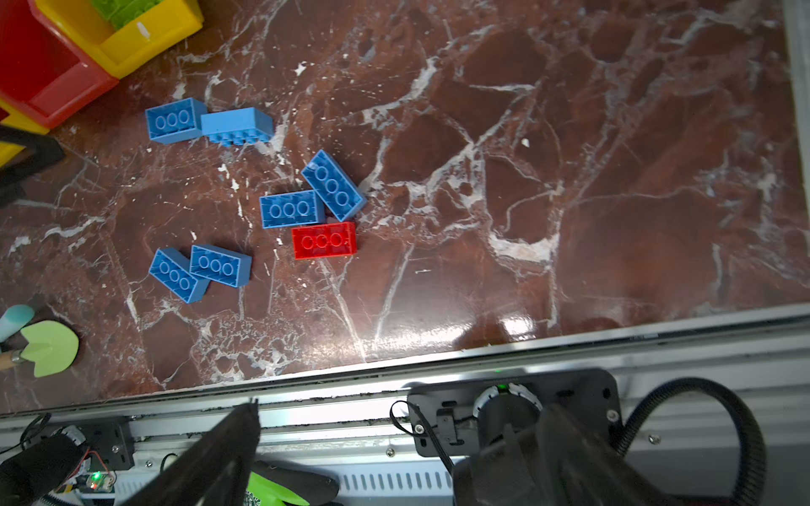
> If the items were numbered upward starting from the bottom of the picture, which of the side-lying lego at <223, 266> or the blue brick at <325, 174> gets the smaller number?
the side-lying lego
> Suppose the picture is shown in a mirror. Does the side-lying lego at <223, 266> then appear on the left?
no
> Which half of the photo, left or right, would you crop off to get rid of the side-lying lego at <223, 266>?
left
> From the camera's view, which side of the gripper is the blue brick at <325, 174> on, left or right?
left
